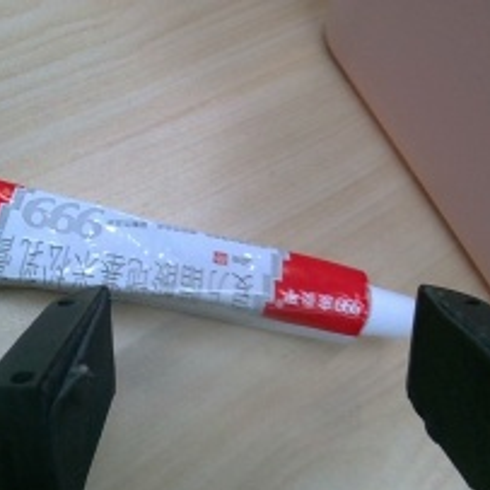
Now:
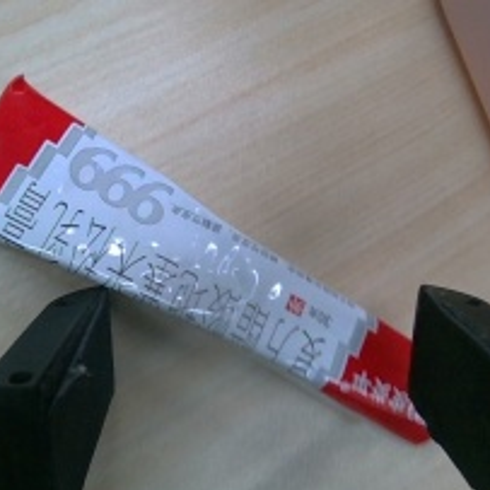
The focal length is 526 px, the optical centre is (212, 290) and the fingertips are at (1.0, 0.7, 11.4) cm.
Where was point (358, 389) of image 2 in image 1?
[290, 302]
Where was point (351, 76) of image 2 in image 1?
[270, 97]
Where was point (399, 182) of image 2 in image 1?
[317, 167]
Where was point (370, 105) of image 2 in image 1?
[286, 116]
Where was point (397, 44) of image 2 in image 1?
[302, 77]
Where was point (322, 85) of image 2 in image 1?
[247, 103]
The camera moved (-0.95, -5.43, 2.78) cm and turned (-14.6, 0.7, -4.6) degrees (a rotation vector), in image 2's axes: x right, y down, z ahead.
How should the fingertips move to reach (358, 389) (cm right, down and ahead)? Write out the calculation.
Same point in image 1: (290, 302)
Lens distortion: small
Corrected for the turn = (290, 302) rotated by (14.6, -0.7, 4.6) degrees = (290, 172)
Parallax in y = 172 - 389 = -217 px
Pixels from centre = 172 - 290 = -118 px
Depth = (focal length * move down - pixels from centre * move ahead) / parallax = (526 * (-5.43) - (-118) * 2.78) / (-217) = (-2856.18 - (-328.04)) / (-217) = -2528.14 / (-217) = 11.7 cm
Right of the camera = (x - centre x) * depth / focal length = (358 - 212) * 11.7 / 526 = 3.2 cm
Down from the camera = (y - centre y) * depth / focal length = (389 - 290) * 11.7 / 526 = 2.2 cm
From the fingertips = (right, down, depth) - fingertips = (3.2, 2.2, 11.7) - (1.0, 0.7, 11.4) = (2.2, 1.5, 0.3) cm
Between the fingers? maybe
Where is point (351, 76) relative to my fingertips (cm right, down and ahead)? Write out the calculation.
Same point in image 1: (270, 97)
Lens distortion: small
Corrected for the turn = (270, 97) rotated by (14.6, -0.7, 4.6) degrees = (294, -68)
Parallax in y = -68 - 76 = -144 px
Pixels from centre = -68 - 290 = -358 px
Depth = (focal length * move down - pixels from centre * move ahead) / parallax = (526 * (-5.43) - (-358) * 2.78) / (-144) = (-2856.18 - (-995.24)) / (-144) = -1860.94 / (-144) = 12.9 cm
Right of the camera = (x - centre x) * depth / focal length = (351 - 212) * 12.9 / 526 = 3.4 cm
Down from the camera = (y - centre y) * depth / focal length = (76 - 290) * 12.9 / 526 = -5.2 cm
From the fingertips = (right, down, depth) - fingertips = (3.4, -5.2, 12.9) - (1.0, 0.7, 11.4) = (2.4, -5.9, 1.5) cm
Between the fingers? no
